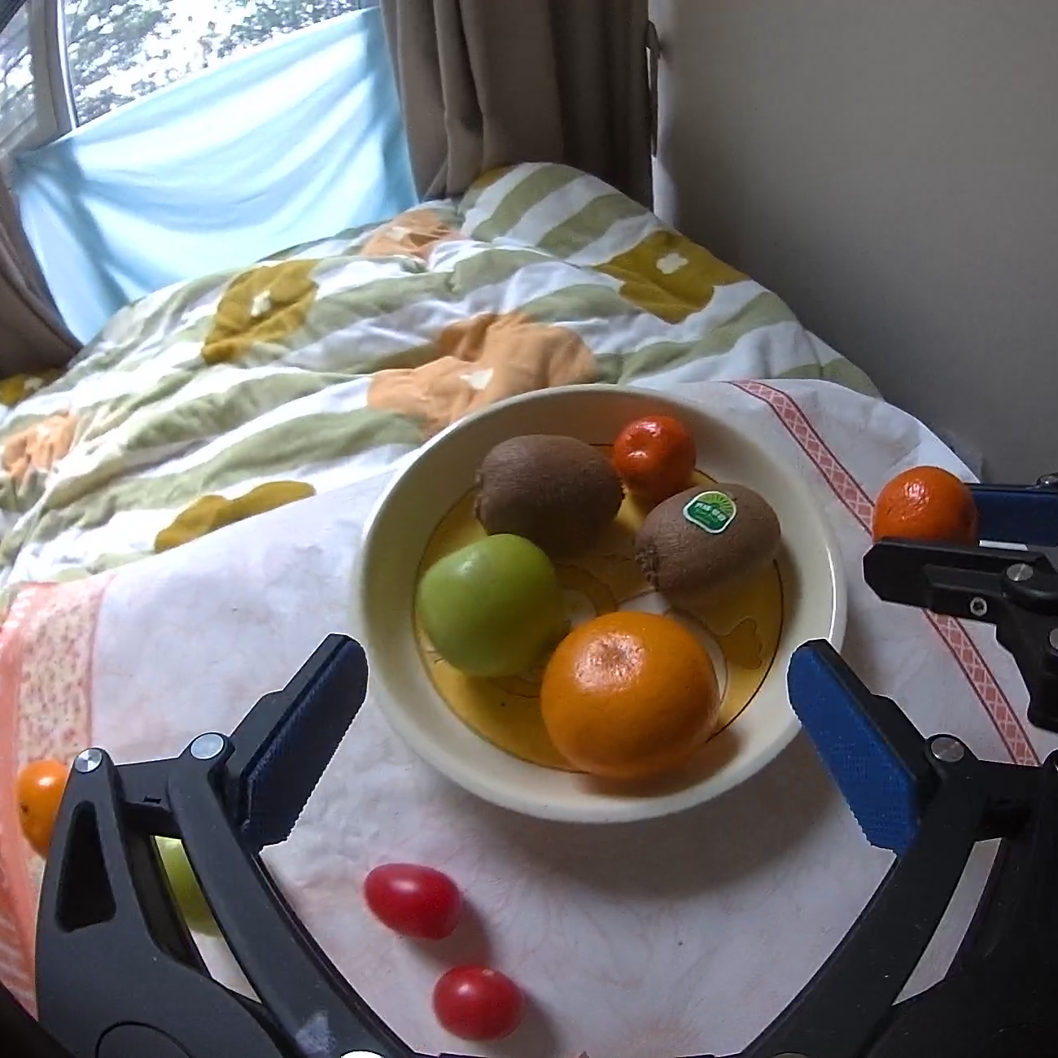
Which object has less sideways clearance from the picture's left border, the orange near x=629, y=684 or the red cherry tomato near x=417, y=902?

the red cherry tomato

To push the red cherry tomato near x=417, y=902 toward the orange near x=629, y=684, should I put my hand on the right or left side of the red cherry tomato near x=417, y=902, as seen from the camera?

left

